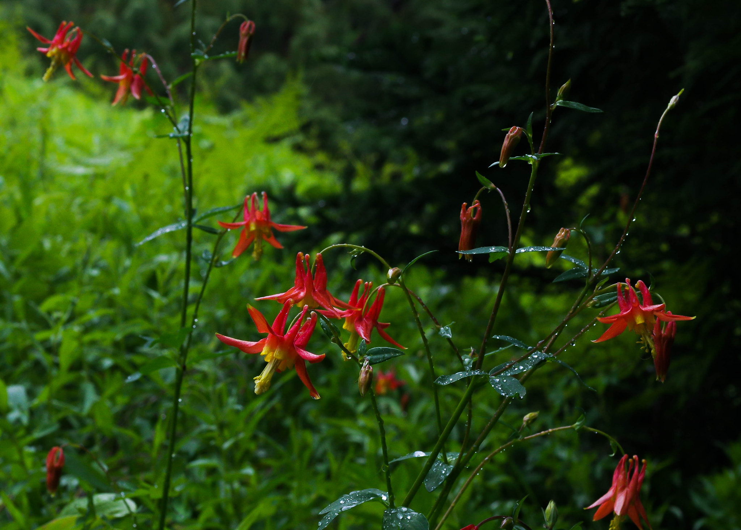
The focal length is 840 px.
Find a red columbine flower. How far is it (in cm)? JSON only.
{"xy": [280, 346], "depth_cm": 33.3}
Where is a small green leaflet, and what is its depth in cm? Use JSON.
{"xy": [404, 520], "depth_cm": 32.1}
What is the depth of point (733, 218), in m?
0.61
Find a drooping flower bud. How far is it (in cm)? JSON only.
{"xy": [662, 346], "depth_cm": 33.6}
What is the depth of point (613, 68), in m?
0.64
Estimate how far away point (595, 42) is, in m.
0.62
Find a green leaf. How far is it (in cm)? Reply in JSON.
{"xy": [101, 506], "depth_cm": 48.1}
